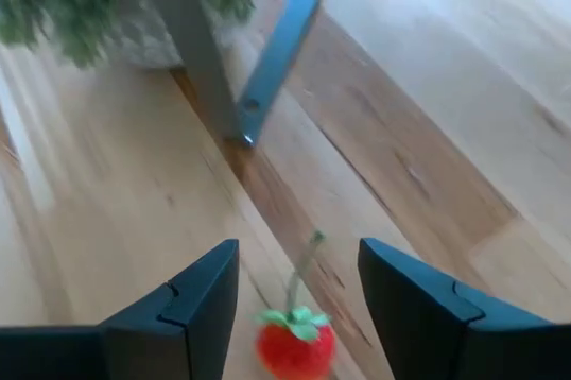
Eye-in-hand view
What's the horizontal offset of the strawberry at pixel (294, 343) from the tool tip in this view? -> Roughly 0.3 centimetres left for the strawberry at pixel (294, 343).
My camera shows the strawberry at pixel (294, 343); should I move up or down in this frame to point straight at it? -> It's down.
